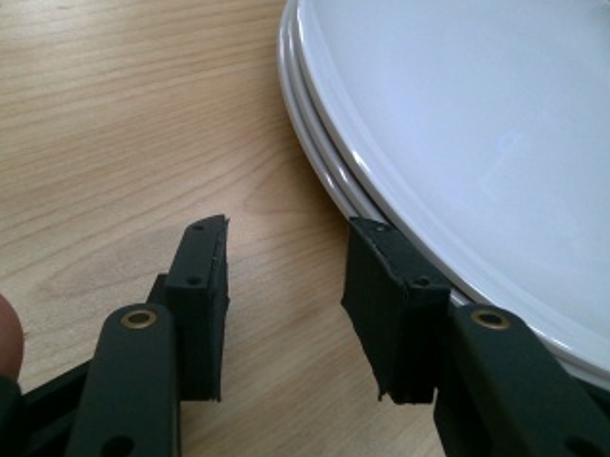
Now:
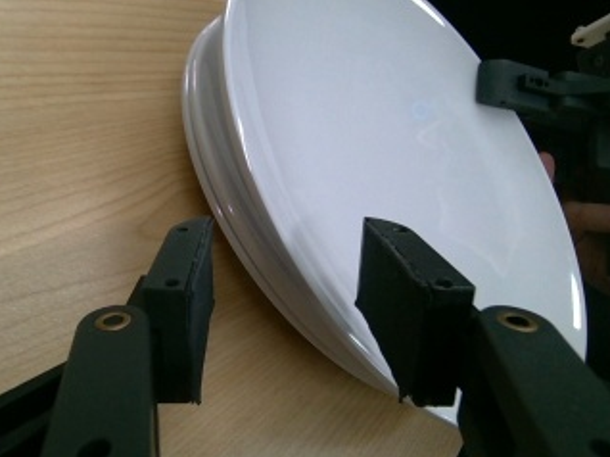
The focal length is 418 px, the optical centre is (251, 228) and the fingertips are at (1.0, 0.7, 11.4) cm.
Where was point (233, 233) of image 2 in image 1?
[343, 199]
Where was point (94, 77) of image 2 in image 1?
[191, 58]
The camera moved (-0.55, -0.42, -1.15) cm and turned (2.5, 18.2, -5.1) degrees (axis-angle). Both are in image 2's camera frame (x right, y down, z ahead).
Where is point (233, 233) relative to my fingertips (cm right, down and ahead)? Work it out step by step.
Same point in image 1: (343, 199)
Lens distortion: small
Corrected for the turn = (343, 199) rotated by (-2.5, -18.2, 5.1) degrees = (210, 220)
Parallax in x = 210 - 233 = -23 px
Pixels from centre = 210 - 251 = -41 px
Depth = (focal length × move right - pixels from centre × move ahead) / parallax = (418 × (-0.55) - (-41) × (-1.15)) / (-23) = (-229.9 - 47.15) / (-23) = -277.05 / (-23) = 12.0 cm
Right of the camera = (x - centre x) × depth / focal length = (233 - 251) × 12.0 / 418 = -0.5 cm
Down from the camera = (y - centre y) × depth / focal length = (233 - 228) × 12.0 / 418 = 0.1 cm
Offset = (right, down, depth) - fingertips = (-0.5, 0.1, 12.0) - (1.0, 0.7, 11.4) = (-1.5, -0.6, 0.6) cm
Between the fingers? maybe
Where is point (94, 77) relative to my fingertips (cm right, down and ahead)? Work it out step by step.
Same point in image 1: (191, 58)
Lens distortion: small
Corrected for the turn = (191, 58) rotated by (-2.5, -18.2, 5.1) degrees = (63, 53)
Parallax in x = 63 - 94 = -31 px
Pixels from centre = 63 - 251 = -188 px
Depth = (focal length × move right - pixels from centre × move ahead) / parallax = (418 × (-0.55) - (-188) × (-1.15)) / (-31) = (-229.9 - 216.2) / (-31) = -446.1 / (-31) = 14.4 cm
Right of the camera = (x - centre x) × depth / focal length = (94 - 251) × 14.4 / 418 = -5.4 cm
Down from the camera = (y - centre y) × depth / focal length = (77 - 228) × 14.4 / 418 = -5.2 cm
Offset = (right, down, depth) - fingertips = (-5.4, -5.2, 14.4) - (1.0, 0.7, 11.4) = (-6.4, -5.9, 3.0) cm
Between the fingers? no
